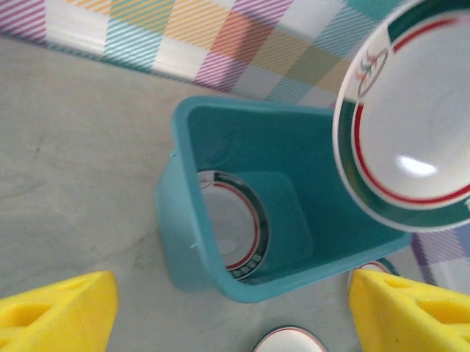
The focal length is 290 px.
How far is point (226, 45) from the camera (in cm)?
53.1
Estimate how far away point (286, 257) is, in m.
0.51
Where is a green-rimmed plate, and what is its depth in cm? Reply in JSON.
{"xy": [402, 124], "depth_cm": 22.9}
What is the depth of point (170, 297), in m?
0.39
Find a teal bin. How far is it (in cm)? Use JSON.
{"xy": [276, 146], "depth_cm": 48.1}
